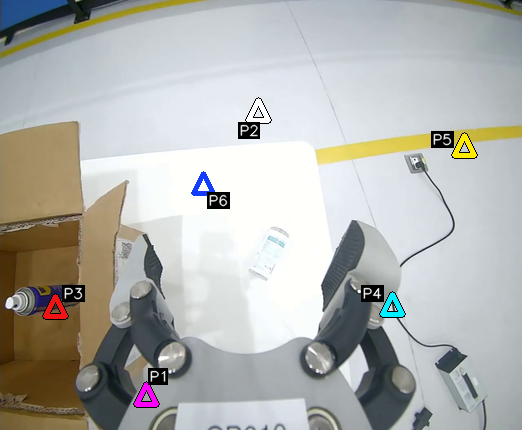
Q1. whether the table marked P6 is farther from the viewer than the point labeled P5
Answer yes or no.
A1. No

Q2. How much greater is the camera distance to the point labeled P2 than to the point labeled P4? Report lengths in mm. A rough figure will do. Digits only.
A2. 319

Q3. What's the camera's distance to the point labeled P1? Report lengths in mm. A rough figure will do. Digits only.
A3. 49

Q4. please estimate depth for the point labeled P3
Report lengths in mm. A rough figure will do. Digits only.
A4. 317

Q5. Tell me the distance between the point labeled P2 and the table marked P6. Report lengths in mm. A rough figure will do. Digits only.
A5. 987

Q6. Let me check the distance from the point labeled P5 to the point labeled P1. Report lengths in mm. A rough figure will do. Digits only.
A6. 1827

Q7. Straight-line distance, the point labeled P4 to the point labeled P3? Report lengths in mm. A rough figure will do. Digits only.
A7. 1178

